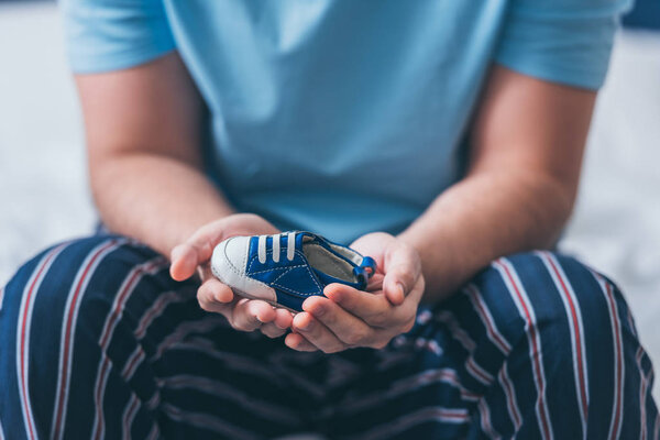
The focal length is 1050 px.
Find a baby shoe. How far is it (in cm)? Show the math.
Location: (288, 266)
Edge pixels: (211, 264), (374, 268)
Apparent size = √((374 − 211)² + (268 − 264)²) = 163 px
Physical size ≈ 11.0 cm
Depth = focal length × physical size ÷ apparent size = 1050 × 11.0 ÷ 163 = 70.9 cm
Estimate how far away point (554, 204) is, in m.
0.868
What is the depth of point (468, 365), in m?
0.762
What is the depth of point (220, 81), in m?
0.874
